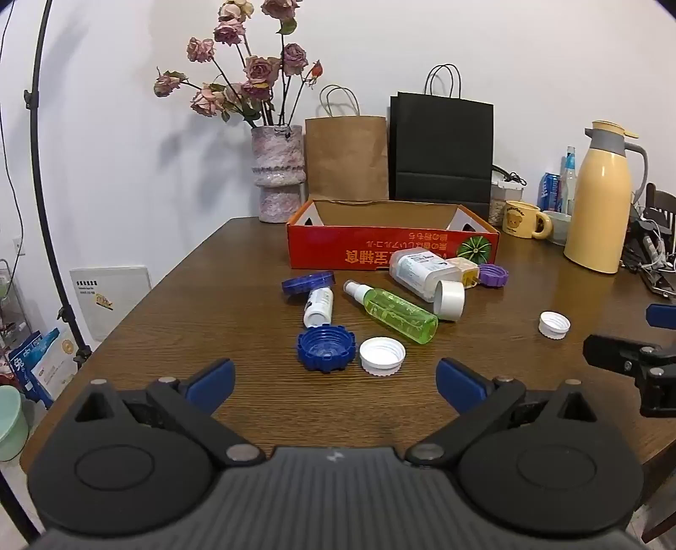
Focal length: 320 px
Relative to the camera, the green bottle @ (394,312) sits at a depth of 315 millimetres.
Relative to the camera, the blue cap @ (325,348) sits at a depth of 282 millimetres.
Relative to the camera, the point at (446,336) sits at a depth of 321 millimetres.
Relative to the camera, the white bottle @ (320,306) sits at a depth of 328 millimetres.
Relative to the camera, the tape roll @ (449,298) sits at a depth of 324 millimetres.
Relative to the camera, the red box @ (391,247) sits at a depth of 459 millimetres.
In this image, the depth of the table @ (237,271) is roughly 487 millimetres.
